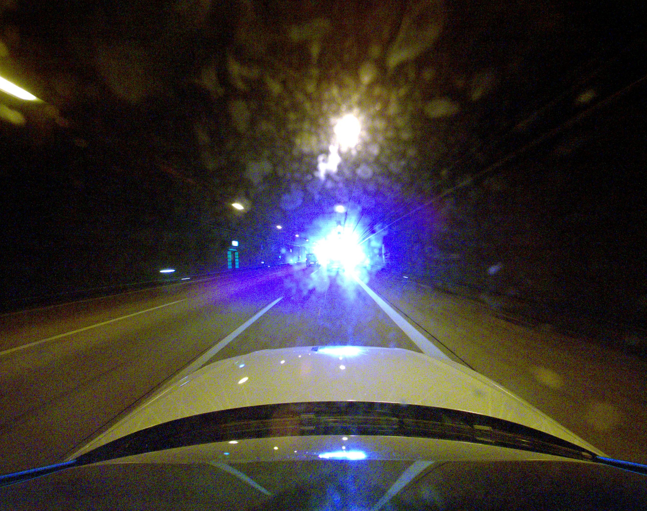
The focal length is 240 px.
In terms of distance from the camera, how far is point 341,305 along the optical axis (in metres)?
7.48

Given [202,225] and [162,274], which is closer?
[162,274]

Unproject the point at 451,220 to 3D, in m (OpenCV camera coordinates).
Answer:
(5.45, -1.45, 10.68)

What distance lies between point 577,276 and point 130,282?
57.9ft

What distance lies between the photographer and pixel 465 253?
9.71 meters

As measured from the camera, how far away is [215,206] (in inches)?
627

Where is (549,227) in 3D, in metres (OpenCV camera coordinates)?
(5.37, -0.65, 5.87)

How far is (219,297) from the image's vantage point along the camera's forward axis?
923 cm

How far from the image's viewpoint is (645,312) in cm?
410

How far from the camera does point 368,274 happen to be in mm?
19757

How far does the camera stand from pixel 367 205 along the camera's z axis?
58.4 ft

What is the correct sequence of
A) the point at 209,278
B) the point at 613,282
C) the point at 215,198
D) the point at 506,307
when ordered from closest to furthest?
the point at 613,282 → the point at 506,307 → the point at 215,198 → the point at 209,278

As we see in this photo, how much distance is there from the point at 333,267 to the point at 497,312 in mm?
17119

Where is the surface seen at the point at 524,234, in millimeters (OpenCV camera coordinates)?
(5382, -522, 6621)

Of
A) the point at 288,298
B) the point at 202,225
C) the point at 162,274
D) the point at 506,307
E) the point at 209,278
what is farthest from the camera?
the point at 202,225

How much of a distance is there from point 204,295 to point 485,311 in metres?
9.90

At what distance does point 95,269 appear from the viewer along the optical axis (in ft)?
36.2

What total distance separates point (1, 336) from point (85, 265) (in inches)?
277

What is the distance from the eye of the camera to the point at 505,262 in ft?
24.3

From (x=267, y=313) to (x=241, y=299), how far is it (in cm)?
270

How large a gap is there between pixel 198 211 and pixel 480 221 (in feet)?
55.1

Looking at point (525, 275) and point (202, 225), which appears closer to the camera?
point (525, 275)

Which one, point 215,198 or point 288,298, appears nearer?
point 288,298
